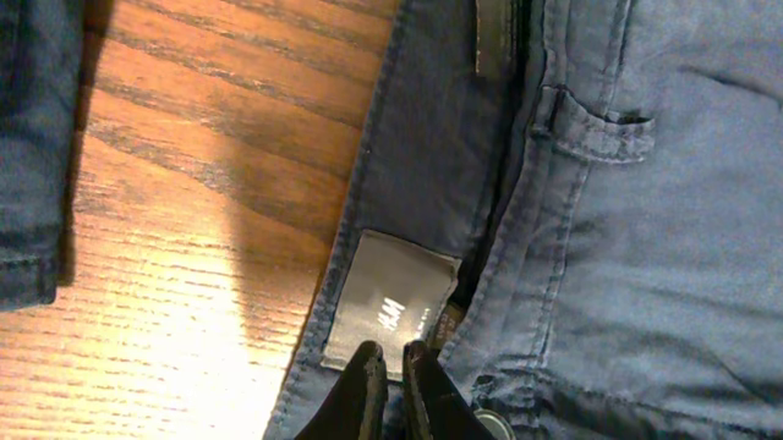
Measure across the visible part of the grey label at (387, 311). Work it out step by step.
True span ≈ 2.8 cm
Opposite edges: (341, 295), (431, 327)
Apparent span = √((431 − 341)² + (327 − 295)²) = 96 px
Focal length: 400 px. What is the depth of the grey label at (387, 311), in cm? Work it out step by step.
Distance = focal length × true span / apparent span = 400 × 2.8 / 96 = 11.7 cm
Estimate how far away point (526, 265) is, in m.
0.125
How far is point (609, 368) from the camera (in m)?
0.136
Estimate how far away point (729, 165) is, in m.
0.135
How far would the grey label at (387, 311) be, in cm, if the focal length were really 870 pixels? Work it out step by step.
Distance = focal length × true span / apparent span = 870 × 2.8 / 96 = 25.4 cm
